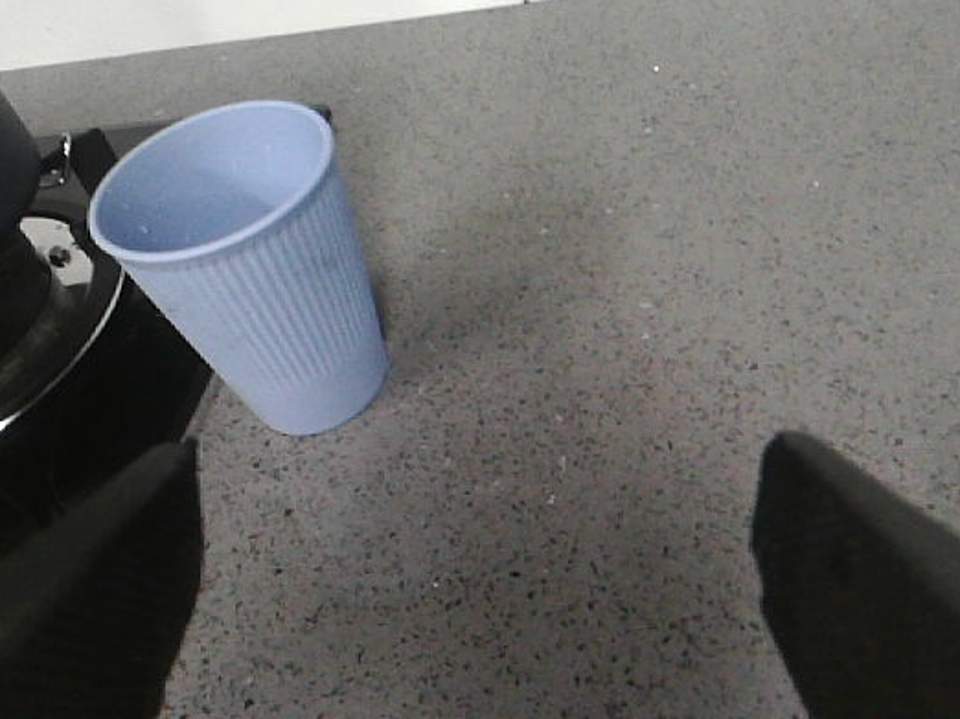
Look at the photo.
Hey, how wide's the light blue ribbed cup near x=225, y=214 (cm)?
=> 7.1 cm.
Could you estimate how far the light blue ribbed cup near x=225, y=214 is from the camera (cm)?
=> 33.9 cm.
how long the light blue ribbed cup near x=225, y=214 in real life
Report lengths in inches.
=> 4.7 in.
